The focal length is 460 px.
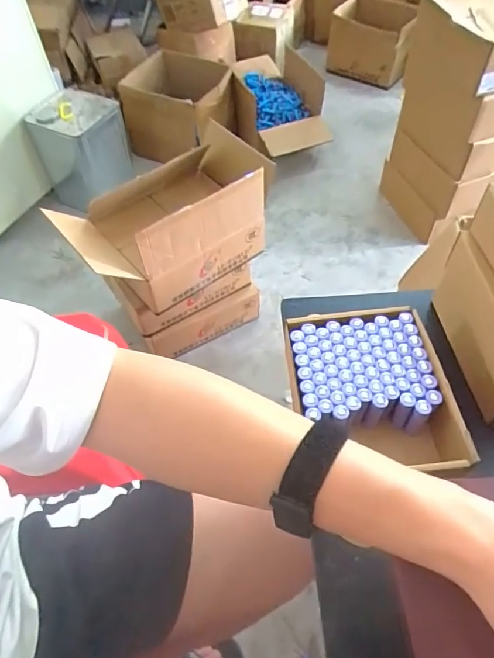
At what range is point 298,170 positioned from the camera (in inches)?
70.65

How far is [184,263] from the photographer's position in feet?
3.301

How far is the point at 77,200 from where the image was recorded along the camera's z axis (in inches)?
61.38

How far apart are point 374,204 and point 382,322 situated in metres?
1.252

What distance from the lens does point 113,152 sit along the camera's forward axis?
1.474 metres

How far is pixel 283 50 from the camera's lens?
1.831m

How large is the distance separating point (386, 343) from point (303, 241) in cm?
111.8

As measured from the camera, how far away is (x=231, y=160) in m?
1.150

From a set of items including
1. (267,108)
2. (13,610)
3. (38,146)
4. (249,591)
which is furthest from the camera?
(267,108)

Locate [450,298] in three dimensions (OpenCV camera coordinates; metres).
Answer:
(0.228, -0.034, 0.514)

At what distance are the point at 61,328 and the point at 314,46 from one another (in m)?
2.283

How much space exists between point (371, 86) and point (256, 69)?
1.892 feet

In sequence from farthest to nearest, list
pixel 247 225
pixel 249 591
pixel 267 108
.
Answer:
pixel 267 108 > pixel 247 225 > pixel 249 591

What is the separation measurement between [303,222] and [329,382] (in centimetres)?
122.7

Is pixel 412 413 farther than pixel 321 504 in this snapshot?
Yes

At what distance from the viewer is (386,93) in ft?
6.525

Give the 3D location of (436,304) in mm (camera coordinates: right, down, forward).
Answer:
(220, -29, 533)

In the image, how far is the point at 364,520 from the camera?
0.246 meters

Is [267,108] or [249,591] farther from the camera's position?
[267,108]

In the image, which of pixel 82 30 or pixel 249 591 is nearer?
pixel 249 591

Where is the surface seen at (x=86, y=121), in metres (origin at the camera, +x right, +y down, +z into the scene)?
(-0.491, -0.639, 1.410)

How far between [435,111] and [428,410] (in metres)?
1.151

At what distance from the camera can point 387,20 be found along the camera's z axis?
198.2 centimetres
